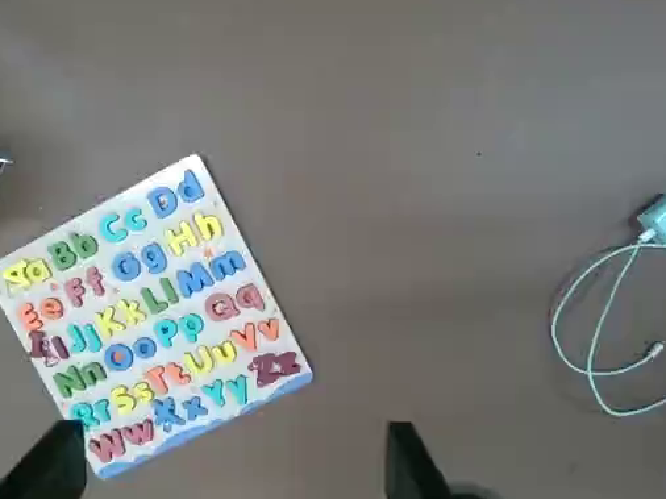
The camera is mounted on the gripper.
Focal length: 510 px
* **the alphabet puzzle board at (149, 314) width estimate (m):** 0.301
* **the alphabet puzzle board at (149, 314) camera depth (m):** 0.608
